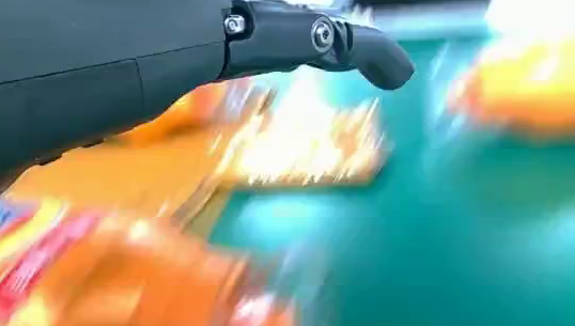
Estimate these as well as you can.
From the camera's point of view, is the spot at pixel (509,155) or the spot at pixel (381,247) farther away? The spot at pixel (509,155)
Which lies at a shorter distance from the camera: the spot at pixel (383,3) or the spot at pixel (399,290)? The spot at pixel (399,290)
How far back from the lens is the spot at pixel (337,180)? 301 millimetres
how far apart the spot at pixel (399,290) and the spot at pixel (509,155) 148 millimetres
